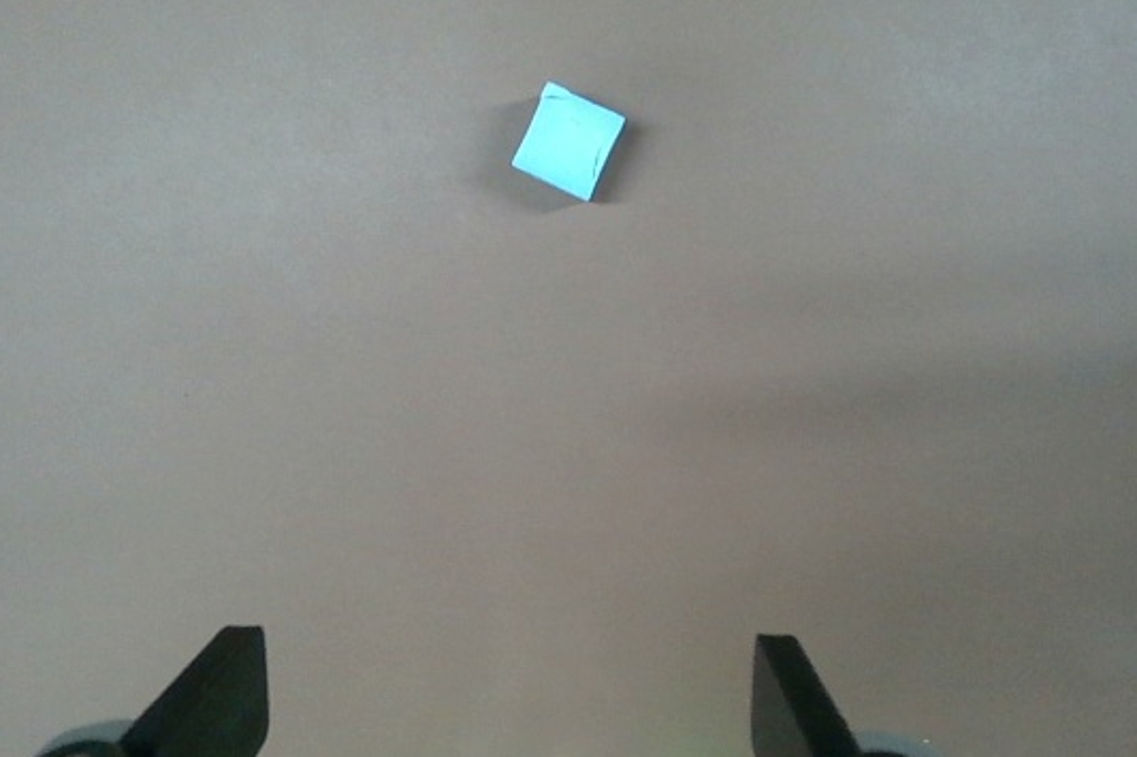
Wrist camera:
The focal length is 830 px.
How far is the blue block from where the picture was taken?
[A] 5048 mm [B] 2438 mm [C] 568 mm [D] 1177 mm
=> C
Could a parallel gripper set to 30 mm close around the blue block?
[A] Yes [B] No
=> B
